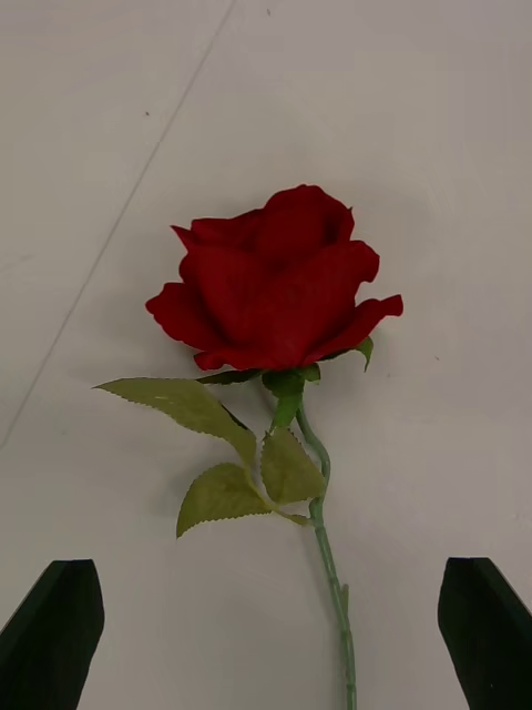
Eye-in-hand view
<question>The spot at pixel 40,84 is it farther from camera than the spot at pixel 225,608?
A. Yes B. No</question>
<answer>B</answer>
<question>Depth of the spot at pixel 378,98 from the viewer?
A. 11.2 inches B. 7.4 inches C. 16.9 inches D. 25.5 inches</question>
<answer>B</answer>
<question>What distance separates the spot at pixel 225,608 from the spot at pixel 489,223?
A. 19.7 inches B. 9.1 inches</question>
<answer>B</answer>
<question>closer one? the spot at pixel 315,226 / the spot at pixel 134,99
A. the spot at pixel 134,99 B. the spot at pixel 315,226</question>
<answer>B</answer>
